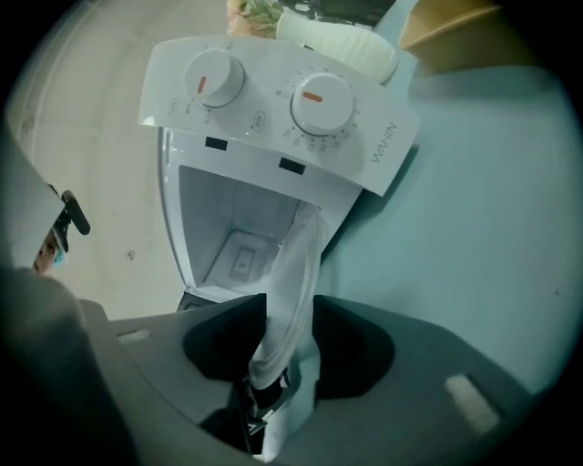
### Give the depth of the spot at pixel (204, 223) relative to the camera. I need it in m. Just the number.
0.242

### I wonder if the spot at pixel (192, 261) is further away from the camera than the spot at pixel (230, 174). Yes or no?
yes

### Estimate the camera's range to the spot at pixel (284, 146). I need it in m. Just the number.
0.091

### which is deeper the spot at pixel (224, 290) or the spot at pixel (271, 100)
spot at pixel (224, 290)

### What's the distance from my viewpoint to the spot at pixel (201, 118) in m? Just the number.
0.076

